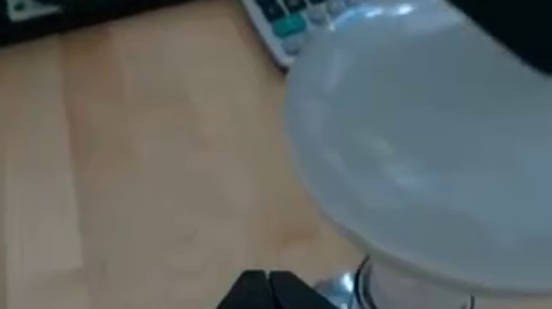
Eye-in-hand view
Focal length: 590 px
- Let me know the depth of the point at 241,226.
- 32.3 cm
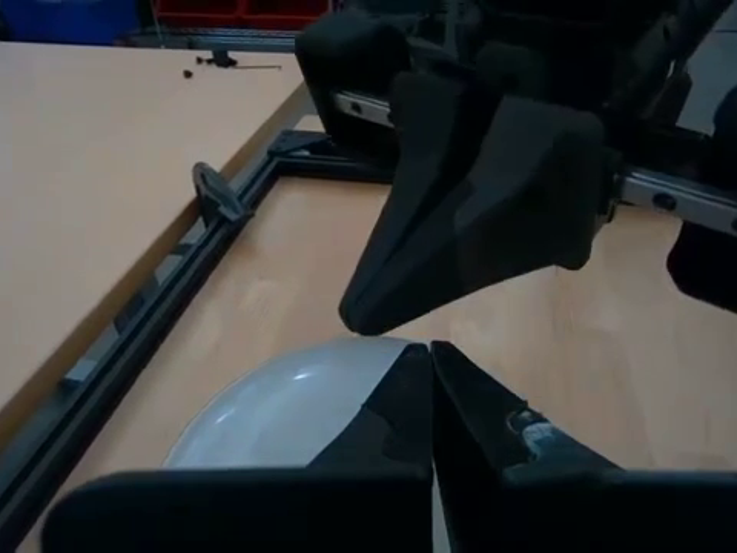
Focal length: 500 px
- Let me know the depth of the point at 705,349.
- 34.4 cm
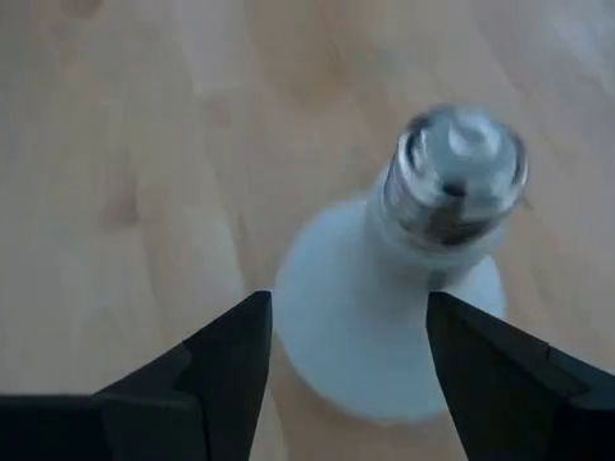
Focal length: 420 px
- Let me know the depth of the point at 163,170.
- 22.2 cm
